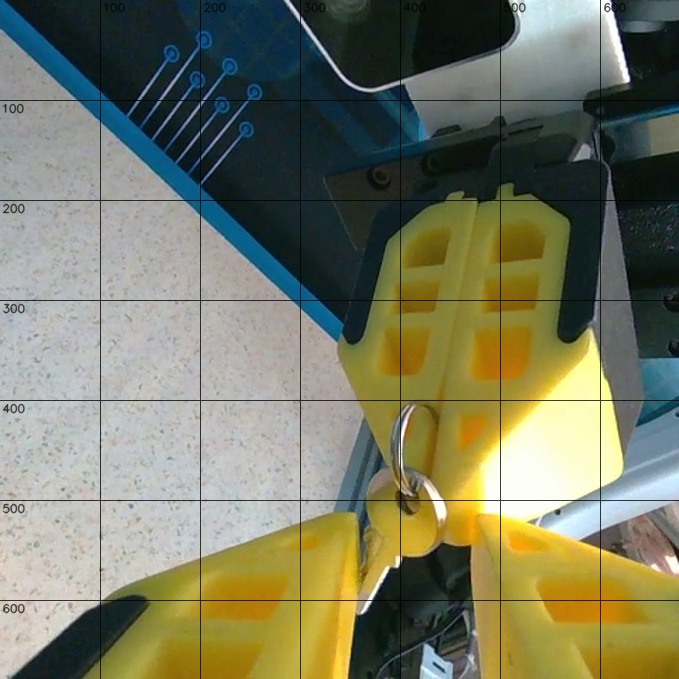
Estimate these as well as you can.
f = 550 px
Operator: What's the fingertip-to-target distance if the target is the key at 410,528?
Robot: 0.6 centimetres
